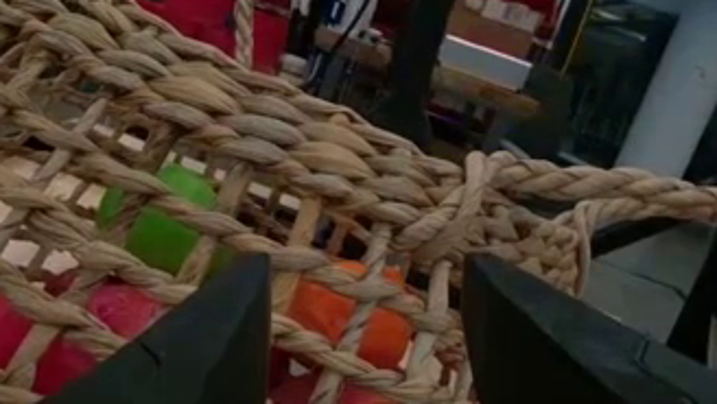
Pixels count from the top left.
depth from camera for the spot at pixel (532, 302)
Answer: 8.8 centimetres
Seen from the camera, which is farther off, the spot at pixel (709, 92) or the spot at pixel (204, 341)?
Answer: the spot at pixel (709, 92)
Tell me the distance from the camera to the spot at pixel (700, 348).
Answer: 66.5 centimetres
